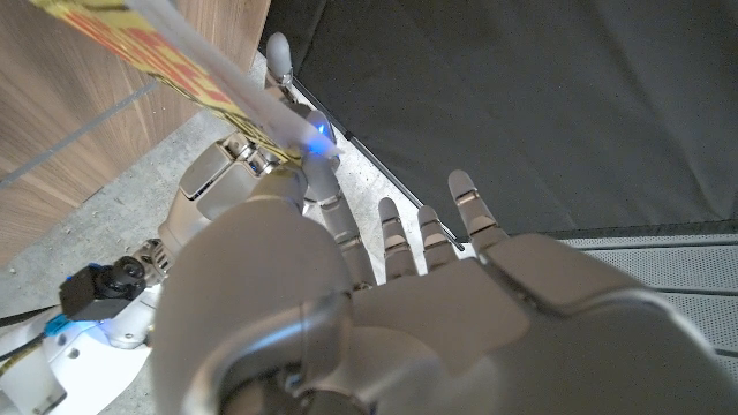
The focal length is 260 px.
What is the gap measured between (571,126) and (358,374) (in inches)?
22.74

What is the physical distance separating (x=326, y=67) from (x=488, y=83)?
394 millimetres

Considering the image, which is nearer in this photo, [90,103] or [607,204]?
[90,103]

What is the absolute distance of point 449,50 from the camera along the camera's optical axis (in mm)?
476

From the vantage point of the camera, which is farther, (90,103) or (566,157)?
(566,157)

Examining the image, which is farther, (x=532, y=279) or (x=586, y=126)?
(x=586, y=126)

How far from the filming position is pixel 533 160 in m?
0.55

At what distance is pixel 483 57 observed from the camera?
1.485 feet

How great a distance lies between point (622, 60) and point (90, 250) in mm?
1004

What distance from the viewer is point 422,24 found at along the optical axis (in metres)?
0.47

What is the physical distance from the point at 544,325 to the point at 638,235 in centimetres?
73.4

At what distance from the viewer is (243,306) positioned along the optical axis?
1.84 inches

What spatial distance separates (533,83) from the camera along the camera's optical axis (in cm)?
44.2

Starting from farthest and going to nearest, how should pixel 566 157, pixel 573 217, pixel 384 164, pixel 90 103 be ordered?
pixel 384 164
pixel 573 217
pixel 566 157
pixel 90 103

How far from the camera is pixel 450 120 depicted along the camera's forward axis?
1.921 ft

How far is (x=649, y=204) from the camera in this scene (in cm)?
48.5

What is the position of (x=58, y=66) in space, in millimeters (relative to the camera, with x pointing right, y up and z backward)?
(-339, 151, -285)

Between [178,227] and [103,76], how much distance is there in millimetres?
296

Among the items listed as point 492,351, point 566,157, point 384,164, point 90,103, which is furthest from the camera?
point 384,164

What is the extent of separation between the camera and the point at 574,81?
0.41 m

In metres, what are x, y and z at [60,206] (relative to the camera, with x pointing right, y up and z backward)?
(-0.561, 0.012, -0.475)

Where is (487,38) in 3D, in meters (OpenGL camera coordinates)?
(0.207, 0.270, -0.430)

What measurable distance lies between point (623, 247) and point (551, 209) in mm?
802
